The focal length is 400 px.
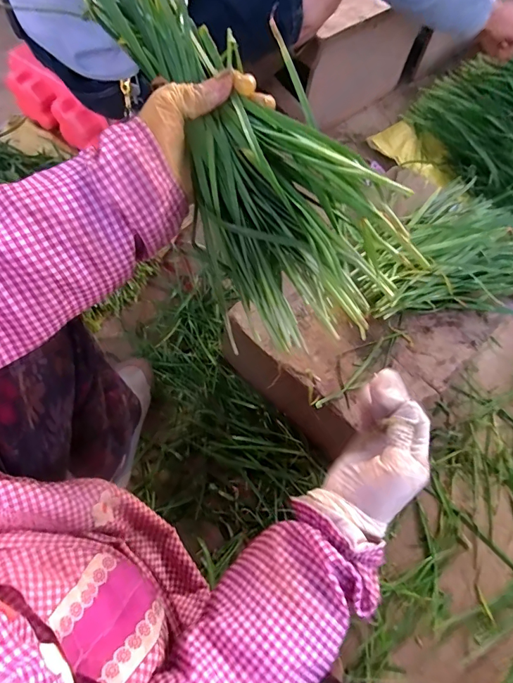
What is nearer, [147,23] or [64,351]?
[147,23]

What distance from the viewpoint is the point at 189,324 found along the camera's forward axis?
0.781 meters

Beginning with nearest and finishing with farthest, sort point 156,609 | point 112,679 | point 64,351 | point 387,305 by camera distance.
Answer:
point 112,679 < point 156,609 < point 64,351 < point 387,305

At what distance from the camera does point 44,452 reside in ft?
1.263

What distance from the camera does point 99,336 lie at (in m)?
0.764

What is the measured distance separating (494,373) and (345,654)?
55.8 centimetres

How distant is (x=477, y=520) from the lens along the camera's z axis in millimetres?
709

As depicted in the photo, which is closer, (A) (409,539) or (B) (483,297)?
(B) (483,297)

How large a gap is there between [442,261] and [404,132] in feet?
1.975

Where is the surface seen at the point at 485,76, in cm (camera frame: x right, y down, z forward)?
(55.5, -64.8, 101.9)

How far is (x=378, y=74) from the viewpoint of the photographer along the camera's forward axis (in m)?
1.011

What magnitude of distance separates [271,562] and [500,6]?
99.2cm

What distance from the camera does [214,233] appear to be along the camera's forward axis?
13.25 inches

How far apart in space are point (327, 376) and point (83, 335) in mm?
326

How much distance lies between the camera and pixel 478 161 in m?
0.949

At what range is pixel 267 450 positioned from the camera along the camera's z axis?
0.701 metres

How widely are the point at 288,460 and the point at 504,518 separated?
36.8cm

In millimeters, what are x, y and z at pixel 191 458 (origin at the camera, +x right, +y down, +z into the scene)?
(-115, 204, 698)

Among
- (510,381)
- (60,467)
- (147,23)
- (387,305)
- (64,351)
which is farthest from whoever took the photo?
(510,381)

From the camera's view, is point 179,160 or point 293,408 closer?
point 179,160

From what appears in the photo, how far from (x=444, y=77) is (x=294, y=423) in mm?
994

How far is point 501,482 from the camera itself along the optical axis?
0.725 meters

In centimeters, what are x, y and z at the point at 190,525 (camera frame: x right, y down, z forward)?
(-11.1, 30.1, 65.8)
